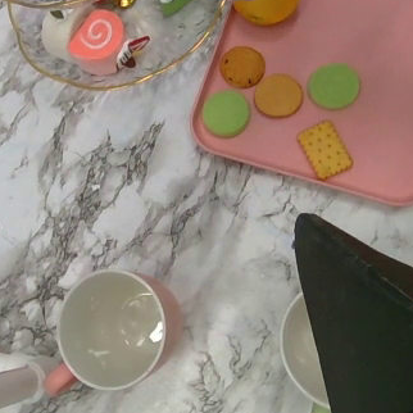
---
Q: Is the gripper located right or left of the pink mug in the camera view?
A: right
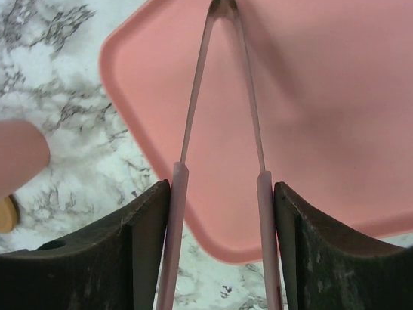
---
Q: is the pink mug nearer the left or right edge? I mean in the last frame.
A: left
